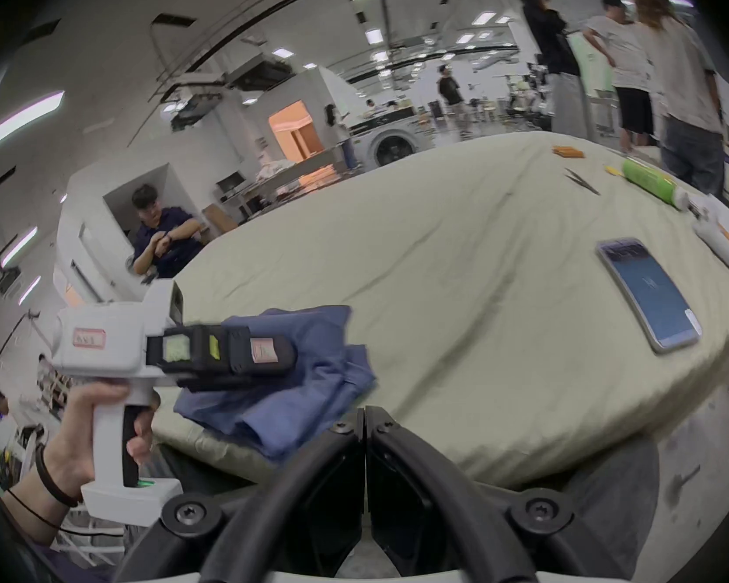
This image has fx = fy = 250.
Please determine whether point (202, 127) is closer to the camera than point (261, 222).

no

What's the z-distance of point (258, 102) from the camera?

It's about 5287 mm away.

Depth to point (417, 408), please.

Its depth is about 179 mm.

